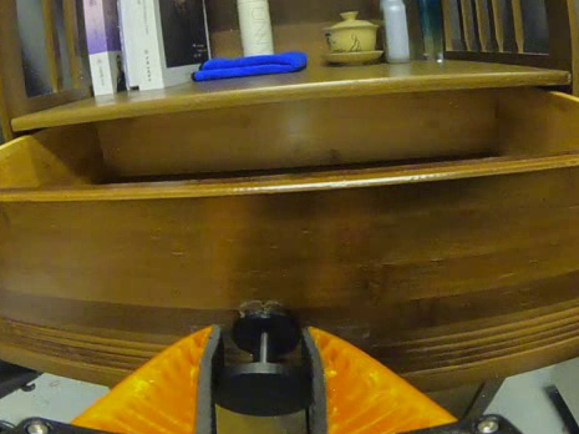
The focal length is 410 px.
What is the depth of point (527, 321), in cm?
14.1
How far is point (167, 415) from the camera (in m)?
0.082
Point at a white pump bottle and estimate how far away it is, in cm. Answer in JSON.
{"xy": [253, 5], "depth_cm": 50.3}
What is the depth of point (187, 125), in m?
0.431
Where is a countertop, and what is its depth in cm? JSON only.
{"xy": [313, 80], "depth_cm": 33.4}
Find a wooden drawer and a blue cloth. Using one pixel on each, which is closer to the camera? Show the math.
Wooden drawer: at (300, 255), depth: about 13.8 cm
Blue cloth: at (250, 65), depth: about 48.8 cm
Depths: 13.8 < 48.8
Closer to the camera: wooden drawer
